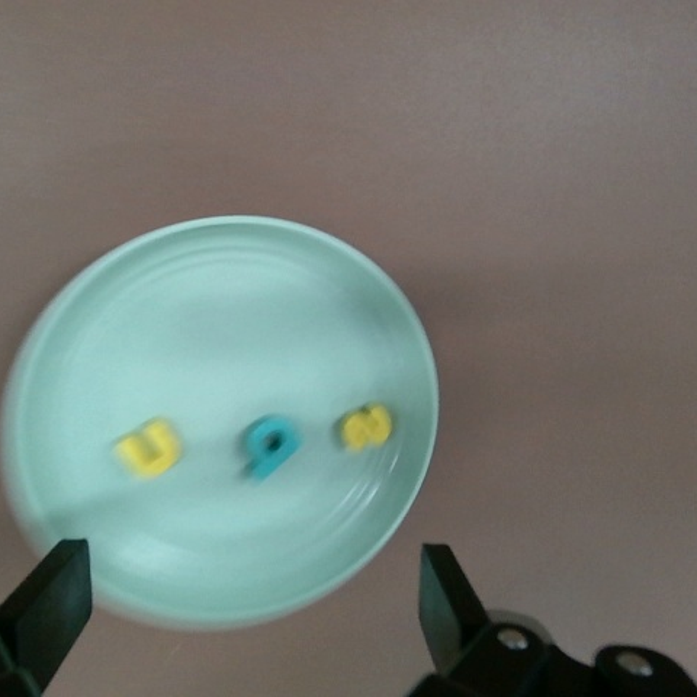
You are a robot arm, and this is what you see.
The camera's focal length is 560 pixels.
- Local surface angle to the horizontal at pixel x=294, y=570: 31°
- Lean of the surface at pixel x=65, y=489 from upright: 42°
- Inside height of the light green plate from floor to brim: 22 millimeters
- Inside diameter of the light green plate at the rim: 192 millimeters
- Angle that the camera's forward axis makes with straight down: 23°
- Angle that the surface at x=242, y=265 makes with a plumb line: 71°
